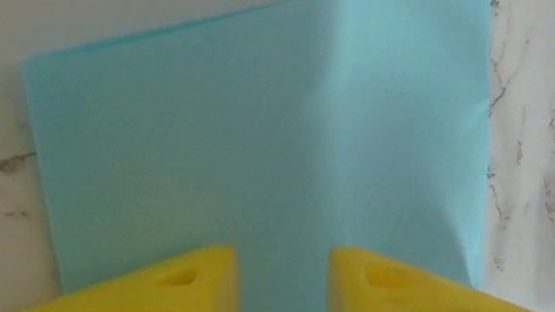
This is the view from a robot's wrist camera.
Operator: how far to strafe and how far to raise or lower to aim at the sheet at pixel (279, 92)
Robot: Left: 0.1 centimetres; up: 2.6 centimetres.
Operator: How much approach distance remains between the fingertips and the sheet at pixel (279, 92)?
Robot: 1.4 centimetres.
